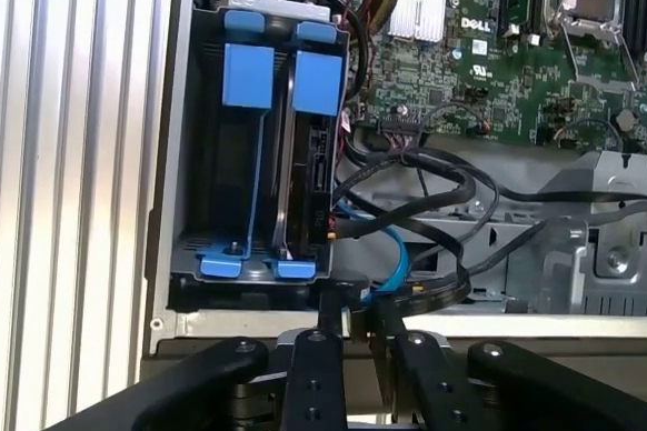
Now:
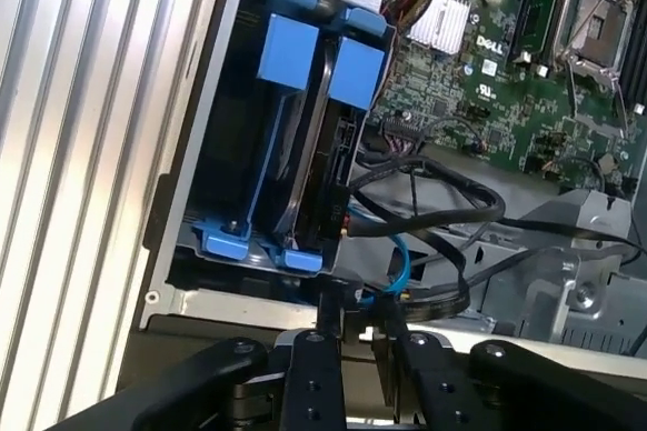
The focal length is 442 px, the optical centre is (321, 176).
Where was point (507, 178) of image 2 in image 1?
[520, 153]
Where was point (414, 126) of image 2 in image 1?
[412, 119]
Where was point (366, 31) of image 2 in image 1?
[319, 41]
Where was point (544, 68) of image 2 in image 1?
[535, 36]
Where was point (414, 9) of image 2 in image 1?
[382, 7]
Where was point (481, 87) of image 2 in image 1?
[475, 67]
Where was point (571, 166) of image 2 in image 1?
[588, 129]
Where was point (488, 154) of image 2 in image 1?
[495, 133]
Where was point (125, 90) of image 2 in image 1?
[131, 136]
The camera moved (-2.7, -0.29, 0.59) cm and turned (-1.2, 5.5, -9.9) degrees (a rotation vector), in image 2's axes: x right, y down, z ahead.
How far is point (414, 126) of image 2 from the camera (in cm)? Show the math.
Match in image 1: (412, 119)
Lens distortion: small
Corrected for the turn = (412, 119) rotated by (1.2, -5.5, 9.9) degrees = (378, 123)
Shift in x = 378 − 414 = -36 px
Pixels from centre = 378 − 321 = 57 px
Depth = (focal length × move right − pixels from centre × move ahead) / shift = (442 × (-2.7) − 57 × 0.59) / (-36) = (-1193.4 − 33.63) / (-36) = -1227.03 / (-36) = 34.1 cm
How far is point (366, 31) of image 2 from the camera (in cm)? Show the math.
Match in image 1: (319, 41)
Lens distortion: small
Corrected for the turn = (319, 41) rotated by (1.2, -5.5, 9.9) degrees = (301, 29)
Shift in x = 301 − 366 = -65 px
Pixels from centre = 301 − 321 = -20 px
Depth = (focal length × move right − pixels from centre × move ahead) / shift = (442 × (-2.7) − (-20) × 0.59) / (-65) = (-1193.4 − (-11.8)) / (-65) = -1181.6 / (-65) = 18.2 cm
